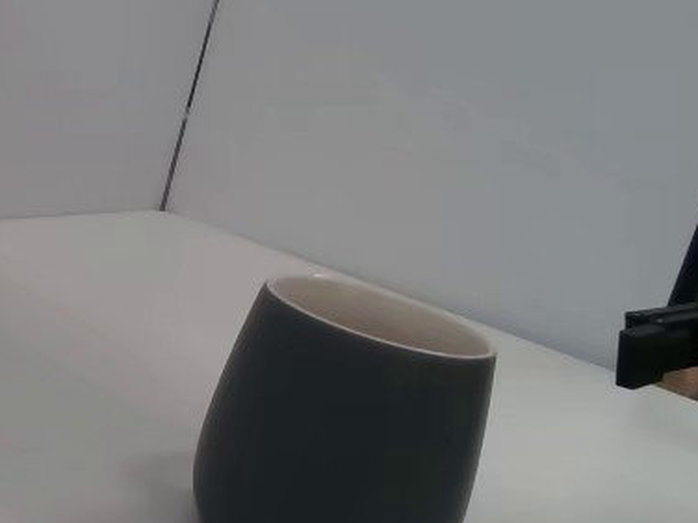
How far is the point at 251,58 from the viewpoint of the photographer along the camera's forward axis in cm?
90.9

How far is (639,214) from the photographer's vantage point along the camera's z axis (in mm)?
805

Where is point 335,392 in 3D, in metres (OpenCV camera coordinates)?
(-0.004, 0.041, 0.353)

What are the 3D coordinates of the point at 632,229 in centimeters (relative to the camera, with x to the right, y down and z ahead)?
(19.5, -2.2, 80.8)

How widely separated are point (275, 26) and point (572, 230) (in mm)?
282

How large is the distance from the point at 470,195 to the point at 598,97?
112 millimetres

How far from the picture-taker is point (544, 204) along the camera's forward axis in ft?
2.721

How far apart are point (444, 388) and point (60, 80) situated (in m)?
0.469

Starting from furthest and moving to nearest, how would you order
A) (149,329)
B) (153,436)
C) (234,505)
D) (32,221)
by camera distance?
1. (32,221)
2. (149,329)
3. (153,436)
4. (234,505)

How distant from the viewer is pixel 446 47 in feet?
2.783

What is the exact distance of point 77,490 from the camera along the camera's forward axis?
0.382 metres

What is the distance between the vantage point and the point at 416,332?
0.412 m

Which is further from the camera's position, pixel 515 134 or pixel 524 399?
pixel 515 134

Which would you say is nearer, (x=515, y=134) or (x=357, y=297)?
(x=357, y=297)

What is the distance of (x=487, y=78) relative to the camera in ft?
2.751

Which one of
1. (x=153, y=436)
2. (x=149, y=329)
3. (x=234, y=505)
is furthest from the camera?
(x=149, y=329)

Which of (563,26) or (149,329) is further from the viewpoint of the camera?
(563,26)

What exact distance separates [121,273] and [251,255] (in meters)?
0.187

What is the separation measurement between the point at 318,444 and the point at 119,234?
48.6 cm

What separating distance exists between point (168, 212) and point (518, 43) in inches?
12.52

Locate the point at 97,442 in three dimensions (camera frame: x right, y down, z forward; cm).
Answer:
(-9.7, 7.0, 42.9)

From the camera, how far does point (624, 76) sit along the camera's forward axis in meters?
0.802

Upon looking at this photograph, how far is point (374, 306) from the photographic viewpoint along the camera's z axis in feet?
1.389
